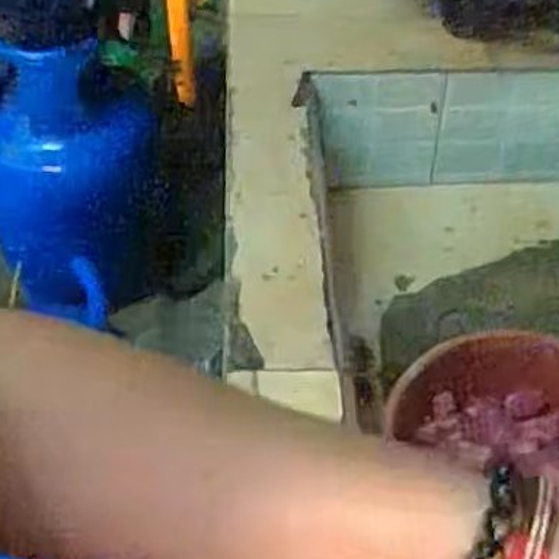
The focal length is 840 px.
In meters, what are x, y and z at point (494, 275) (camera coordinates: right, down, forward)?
(0.197, -0.005, 0.781)

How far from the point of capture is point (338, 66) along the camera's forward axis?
748mm

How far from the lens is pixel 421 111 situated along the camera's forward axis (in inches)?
30.81

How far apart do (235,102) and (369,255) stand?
0.614ft

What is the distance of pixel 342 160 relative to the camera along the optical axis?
31.61 inches

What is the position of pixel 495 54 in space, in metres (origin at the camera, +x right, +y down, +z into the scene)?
(0.206, -0.213, 0.778)

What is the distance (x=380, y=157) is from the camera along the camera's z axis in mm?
805

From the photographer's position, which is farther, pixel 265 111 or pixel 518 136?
pixel 518 136

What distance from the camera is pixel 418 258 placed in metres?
0.779

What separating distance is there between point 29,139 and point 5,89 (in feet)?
0.277

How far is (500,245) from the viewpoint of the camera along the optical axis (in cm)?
80.0

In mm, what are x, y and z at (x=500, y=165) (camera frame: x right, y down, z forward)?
(218, -114, 825)

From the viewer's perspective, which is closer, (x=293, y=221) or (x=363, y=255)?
(x=293, y=221)

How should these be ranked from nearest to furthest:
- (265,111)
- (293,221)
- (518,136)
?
(293,221) < (265,111) < (518,136)

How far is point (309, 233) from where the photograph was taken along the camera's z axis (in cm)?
61.7

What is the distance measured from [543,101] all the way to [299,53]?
0.241m

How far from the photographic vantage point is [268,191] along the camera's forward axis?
650 mm

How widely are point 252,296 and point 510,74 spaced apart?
368 mm

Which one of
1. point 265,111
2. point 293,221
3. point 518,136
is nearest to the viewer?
point 293,221

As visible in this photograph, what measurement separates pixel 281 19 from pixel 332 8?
0.054 meters

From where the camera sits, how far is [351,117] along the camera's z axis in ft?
2.531

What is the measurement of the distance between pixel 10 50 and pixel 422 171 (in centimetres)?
62.4
